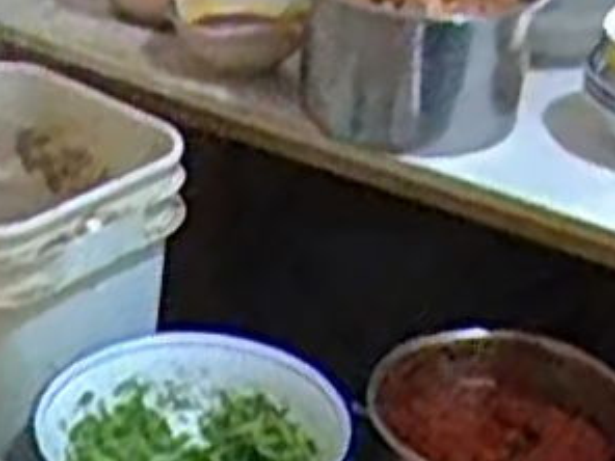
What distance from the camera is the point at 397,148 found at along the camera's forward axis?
1120mm

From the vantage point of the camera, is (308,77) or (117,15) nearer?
(308,77)

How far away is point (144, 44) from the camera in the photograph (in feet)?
4.062

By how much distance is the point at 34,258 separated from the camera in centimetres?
105.9

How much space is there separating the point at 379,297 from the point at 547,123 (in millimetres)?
216

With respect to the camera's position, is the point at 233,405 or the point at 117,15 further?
the point at 117,15

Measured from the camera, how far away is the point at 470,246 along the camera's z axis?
1.178 metres

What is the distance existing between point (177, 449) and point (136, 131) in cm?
23.7

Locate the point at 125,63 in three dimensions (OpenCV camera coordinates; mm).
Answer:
(-135, -124, 1233)

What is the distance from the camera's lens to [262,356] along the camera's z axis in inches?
43.80

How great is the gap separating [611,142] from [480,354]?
170 mm

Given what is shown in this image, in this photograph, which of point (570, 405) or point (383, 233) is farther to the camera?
point (383, 233)

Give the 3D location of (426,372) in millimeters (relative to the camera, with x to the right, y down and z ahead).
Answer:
(83, 99, 1142)

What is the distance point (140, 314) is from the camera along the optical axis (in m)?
1.162

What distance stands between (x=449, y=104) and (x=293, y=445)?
250 mm

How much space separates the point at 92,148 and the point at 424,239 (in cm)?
25.5

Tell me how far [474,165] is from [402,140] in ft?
0.171

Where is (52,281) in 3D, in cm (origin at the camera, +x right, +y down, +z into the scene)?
(-16.5, 3.3, 107.1)

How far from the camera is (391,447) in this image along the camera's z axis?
39.81 inches

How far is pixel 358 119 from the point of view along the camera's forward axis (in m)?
1.122

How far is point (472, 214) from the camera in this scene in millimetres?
1139
